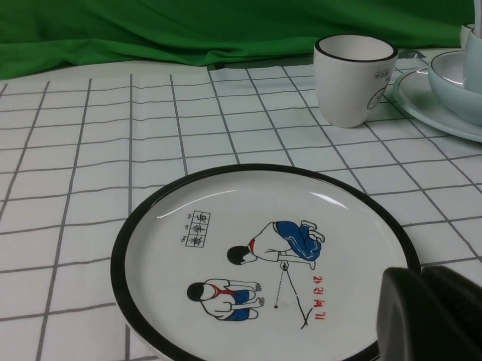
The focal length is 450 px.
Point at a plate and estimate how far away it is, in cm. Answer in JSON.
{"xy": [257, 247], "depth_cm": 30.8}
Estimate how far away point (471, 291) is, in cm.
9.7
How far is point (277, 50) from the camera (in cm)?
59.5
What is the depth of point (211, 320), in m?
0.26
